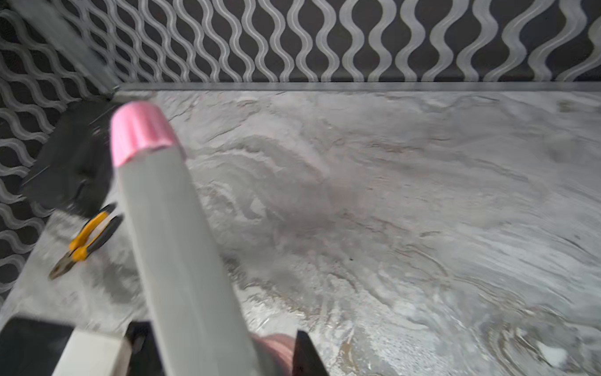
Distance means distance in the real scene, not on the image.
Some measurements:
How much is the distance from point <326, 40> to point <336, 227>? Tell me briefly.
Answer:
Just about 11.3 inches.
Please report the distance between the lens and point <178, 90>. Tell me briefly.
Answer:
Depth: 25.0 inches.
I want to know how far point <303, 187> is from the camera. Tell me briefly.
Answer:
18.6 inches from the camera.
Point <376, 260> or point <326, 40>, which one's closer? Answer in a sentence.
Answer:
The nearer one is point <376, 260>.
